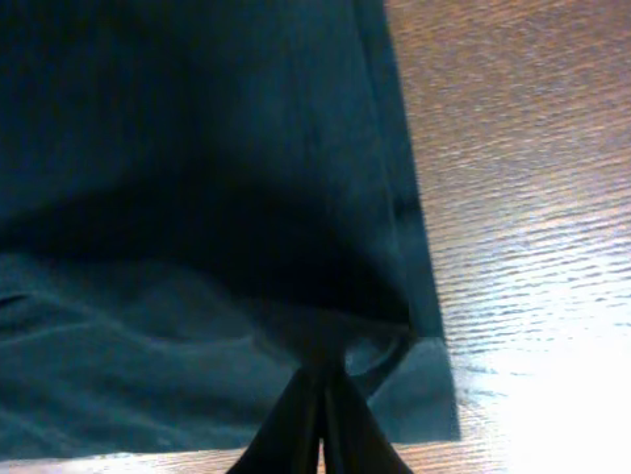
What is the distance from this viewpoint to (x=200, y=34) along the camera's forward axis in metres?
0.138

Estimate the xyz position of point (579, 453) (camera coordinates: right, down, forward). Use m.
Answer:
(0.107, 0.087, 0.169)

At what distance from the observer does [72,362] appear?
185mm

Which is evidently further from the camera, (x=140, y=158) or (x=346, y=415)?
(x=140, y=158)

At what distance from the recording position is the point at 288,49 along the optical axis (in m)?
0.137

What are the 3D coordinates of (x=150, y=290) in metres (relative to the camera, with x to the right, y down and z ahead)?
(-0.065, 0.021, 0.168)

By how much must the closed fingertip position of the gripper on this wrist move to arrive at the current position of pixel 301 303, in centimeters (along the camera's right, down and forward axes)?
(-0.6, -0.9, 6.8)

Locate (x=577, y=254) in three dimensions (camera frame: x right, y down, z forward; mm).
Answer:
(93, 6, 149)

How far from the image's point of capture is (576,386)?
0.531ft

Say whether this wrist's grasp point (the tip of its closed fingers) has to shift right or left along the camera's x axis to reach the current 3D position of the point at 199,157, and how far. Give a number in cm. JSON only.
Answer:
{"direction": "left", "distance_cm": 4.3}

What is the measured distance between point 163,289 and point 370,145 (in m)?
0.096

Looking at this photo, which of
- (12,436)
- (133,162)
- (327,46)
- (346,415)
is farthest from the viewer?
(12,436)

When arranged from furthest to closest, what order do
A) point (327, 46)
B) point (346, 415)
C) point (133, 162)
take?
point (133, 162), point (327, 46), point (346, 415)

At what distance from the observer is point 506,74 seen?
136 millimetres

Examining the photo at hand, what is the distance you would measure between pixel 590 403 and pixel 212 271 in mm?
155

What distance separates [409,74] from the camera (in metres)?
0.140

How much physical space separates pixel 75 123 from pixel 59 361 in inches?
4.07

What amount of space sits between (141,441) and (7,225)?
111 millimetres

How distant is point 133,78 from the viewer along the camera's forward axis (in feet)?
0.481

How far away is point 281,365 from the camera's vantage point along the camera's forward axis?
0.563ft

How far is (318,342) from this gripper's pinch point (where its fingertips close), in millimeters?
71

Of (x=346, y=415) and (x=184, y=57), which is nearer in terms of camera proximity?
(x=346, y=415)

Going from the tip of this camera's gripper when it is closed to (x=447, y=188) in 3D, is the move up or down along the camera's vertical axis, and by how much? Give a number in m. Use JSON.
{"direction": "up", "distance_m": 0.051}

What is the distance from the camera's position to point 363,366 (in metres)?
0.167

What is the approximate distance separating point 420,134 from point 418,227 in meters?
0.032

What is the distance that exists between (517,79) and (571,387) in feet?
0.384
